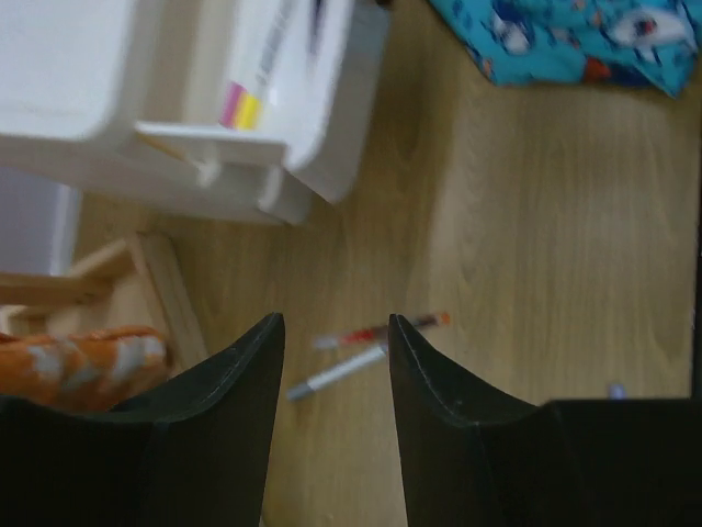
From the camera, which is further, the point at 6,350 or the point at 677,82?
the point at 677,82

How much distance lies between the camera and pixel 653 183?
37.4 cm

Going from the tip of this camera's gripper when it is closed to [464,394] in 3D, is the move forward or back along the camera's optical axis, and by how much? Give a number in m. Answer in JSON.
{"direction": "back", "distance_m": 0.071}

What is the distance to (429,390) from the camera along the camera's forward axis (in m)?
0.081

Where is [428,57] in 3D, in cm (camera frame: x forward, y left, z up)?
(44.6, -7.8, 22.0)

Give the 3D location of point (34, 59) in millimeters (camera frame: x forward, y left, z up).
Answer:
(274, 206, 134)

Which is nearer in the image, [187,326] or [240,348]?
[240,348]

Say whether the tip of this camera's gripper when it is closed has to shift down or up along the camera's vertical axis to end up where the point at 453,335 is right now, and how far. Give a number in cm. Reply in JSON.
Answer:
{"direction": "down", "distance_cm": 4.5}

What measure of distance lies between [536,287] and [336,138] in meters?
0.248

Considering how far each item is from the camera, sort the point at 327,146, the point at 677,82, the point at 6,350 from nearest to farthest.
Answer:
the point at 327,146 → the point at 6,350 → the point at 677,82

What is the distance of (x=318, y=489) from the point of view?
0.438m

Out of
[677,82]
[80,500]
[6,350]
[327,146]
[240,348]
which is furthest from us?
[677,82]

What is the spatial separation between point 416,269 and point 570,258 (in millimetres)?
142

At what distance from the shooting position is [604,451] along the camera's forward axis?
31 mm

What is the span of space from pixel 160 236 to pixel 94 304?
0.128 m

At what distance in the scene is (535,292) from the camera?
0.394m

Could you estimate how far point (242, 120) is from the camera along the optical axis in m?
0.308

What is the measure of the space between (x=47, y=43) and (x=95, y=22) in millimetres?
39

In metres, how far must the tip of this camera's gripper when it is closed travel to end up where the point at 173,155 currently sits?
0.210

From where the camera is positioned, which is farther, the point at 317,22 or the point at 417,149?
the point at 417,149

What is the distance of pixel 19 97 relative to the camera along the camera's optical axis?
0.901ft

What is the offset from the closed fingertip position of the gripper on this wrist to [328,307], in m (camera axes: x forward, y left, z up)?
(0.304, 0.020, -0.022)

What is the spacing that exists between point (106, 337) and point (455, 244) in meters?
0.325

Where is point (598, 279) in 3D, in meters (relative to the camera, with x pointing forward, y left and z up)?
(0.380, -0.218, -0.009)

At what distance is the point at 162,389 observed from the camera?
8.4 centimetres

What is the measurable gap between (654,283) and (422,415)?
0.388 metres

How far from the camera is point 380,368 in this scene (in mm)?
430
